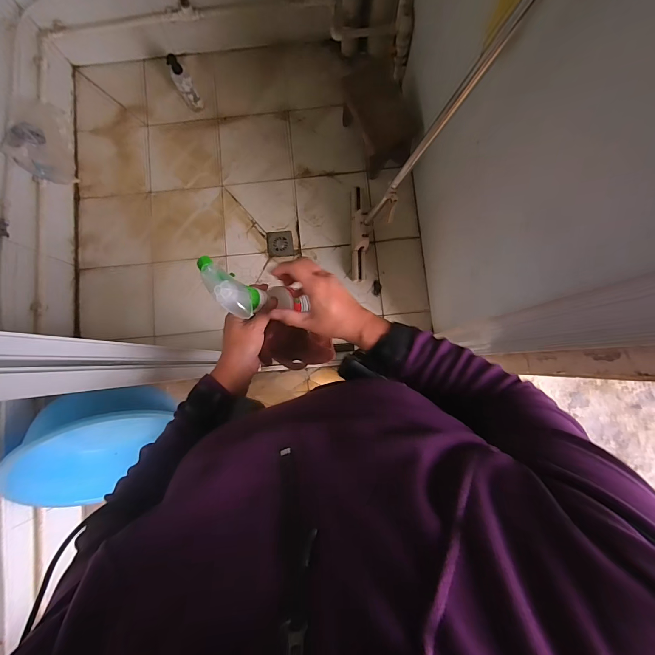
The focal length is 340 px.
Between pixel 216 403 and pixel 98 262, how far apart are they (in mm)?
1334

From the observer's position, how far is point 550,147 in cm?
66.6

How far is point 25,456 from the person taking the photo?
3.335 feet

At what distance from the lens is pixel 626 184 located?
0.525m

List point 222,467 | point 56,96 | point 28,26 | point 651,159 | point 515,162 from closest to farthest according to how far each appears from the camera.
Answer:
point 222,467 < point 651,159 < point 515,162 < point 28,26 < point 56,96

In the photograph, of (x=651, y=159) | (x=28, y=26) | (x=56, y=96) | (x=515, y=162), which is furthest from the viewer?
(x=56, y=96)

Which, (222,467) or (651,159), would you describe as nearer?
(222,467)

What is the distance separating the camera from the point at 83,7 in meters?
1.274

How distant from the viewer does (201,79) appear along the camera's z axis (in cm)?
145.8

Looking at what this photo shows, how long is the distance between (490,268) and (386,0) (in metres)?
1.089

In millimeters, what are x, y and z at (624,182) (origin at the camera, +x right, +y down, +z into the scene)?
(463, -225, 528)

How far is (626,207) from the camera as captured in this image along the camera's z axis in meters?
0.520

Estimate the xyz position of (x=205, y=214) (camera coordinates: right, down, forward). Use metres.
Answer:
(-0.507, -0.468, 1.407)

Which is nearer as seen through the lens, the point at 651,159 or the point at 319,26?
the point at 651,159

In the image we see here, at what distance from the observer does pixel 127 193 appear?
4.684 feet

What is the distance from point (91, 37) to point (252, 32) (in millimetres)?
665

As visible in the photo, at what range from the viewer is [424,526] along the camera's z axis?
19.0 centimetres

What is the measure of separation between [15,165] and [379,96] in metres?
1.275

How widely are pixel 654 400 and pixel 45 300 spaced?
243.2cm

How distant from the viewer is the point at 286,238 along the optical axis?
4.620 feet

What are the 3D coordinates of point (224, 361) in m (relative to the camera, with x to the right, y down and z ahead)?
(-0.128, 0.042, 0.422)

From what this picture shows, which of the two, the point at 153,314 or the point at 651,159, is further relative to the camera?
the point at 153,314

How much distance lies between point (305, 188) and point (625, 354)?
48.89 inches
